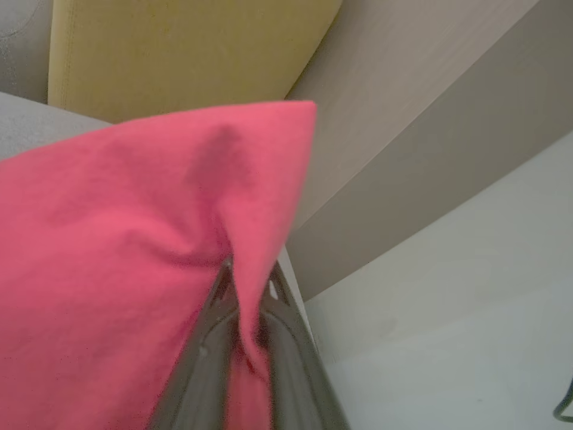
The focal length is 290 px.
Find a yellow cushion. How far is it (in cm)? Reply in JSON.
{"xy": [151, 57], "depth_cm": 33.9}
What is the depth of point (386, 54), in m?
0.322
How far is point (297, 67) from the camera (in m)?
0.389
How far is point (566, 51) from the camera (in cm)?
24.9
